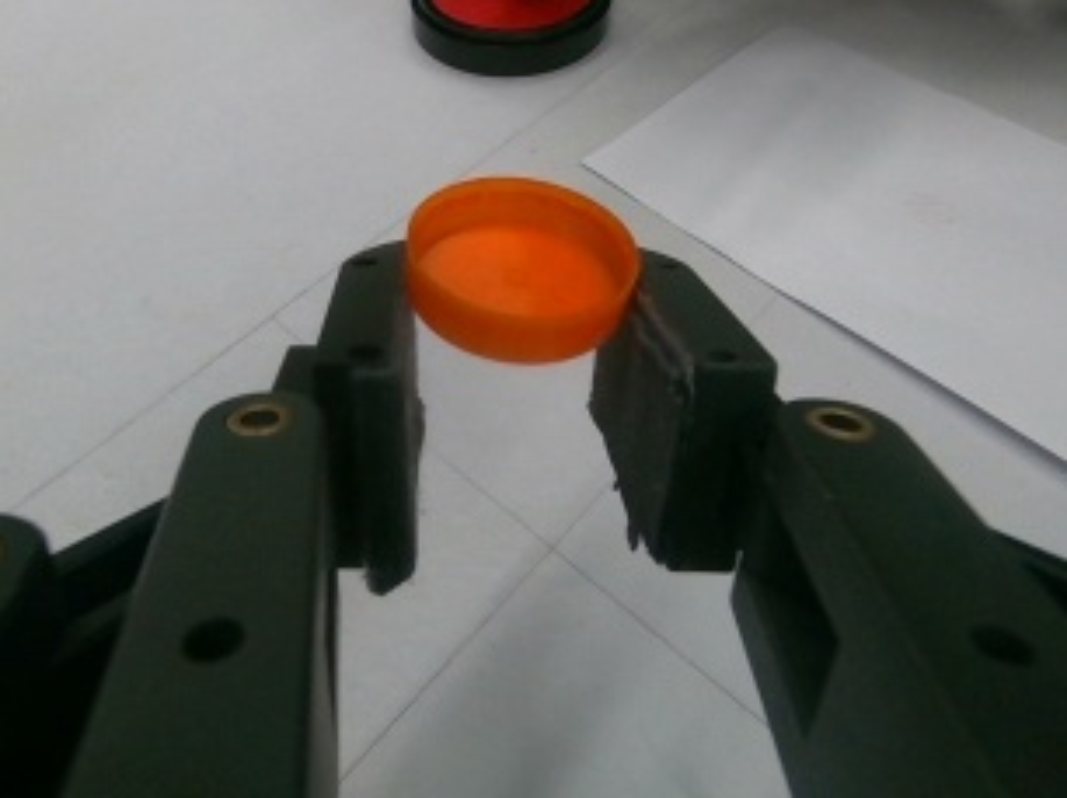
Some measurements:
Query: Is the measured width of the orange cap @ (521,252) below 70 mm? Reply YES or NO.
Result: YES
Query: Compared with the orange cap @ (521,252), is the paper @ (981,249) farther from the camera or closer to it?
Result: farther
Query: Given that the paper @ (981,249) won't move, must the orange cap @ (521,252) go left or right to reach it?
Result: right
